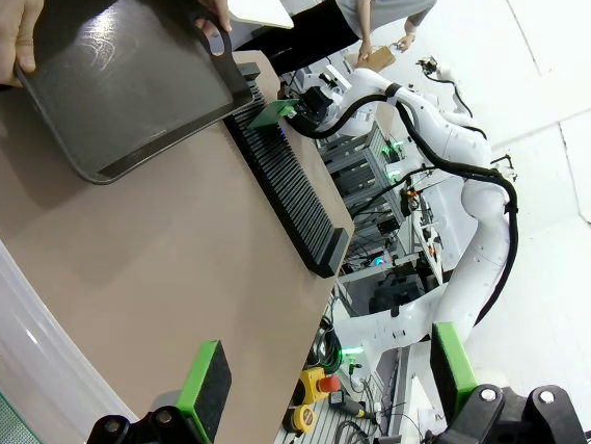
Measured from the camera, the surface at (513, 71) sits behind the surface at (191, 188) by 2.8 meters.
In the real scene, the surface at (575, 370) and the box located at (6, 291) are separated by 3.4 meters, point to point.
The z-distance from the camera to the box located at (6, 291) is 0.2 meters.
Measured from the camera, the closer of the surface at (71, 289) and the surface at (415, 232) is the surface at (71, 289).
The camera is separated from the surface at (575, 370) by 2.3 meters.
